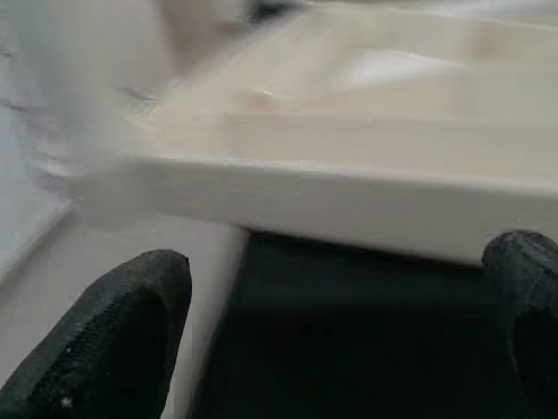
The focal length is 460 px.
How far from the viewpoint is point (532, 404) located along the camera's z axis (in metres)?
0.071

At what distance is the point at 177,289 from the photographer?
8.9 cm

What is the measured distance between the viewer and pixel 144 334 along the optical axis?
84mm

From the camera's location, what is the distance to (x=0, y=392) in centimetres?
6.3

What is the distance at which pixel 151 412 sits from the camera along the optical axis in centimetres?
9.2

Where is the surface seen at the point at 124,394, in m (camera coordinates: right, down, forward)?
(-0.025, 0.031, 0.076)

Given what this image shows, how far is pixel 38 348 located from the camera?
0.224ft

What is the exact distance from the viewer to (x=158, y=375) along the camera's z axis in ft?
0.305

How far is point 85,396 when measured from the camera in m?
0.065

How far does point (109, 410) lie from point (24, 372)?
0.014 m

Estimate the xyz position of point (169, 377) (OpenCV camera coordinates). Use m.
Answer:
(-0.024, 0.037, 0.101)

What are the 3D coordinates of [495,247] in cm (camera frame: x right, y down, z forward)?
(4.1, 0.7, 8.4)

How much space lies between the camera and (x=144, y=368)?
87 mm

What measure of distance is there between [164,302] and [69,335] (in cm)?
2.3
